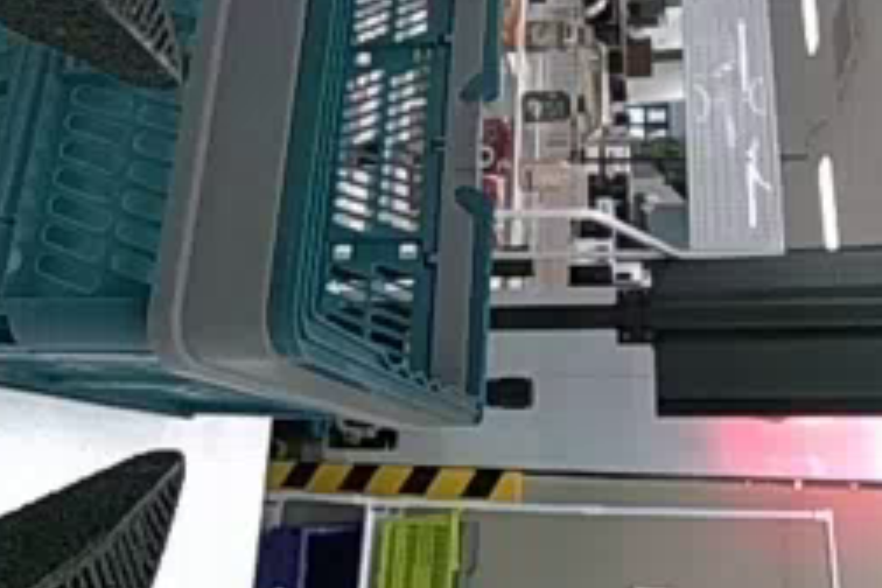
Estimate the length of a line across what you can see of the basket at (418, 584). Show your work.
Real size ≈ 20.0 cm
Edge pixels: (375, 582), (455, 586)
Size in pixels = √((455 - 375)² + (586 - 582)²) = 80 px
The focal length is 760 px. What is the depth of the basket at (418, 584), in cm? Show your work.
Depth = focal length · real size / size in pixels = 760 · 20.0 / 80 = 190.0 cm
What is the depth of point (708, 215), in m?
1.66
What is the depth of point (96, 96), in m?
0.33
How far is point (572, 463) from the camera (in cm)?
218.1
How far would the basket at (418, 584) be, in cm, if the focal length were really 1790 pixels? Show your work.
Depth = focal length · real size / size in pixels = 1790 · 20.0 / 80 = 447.5 cm
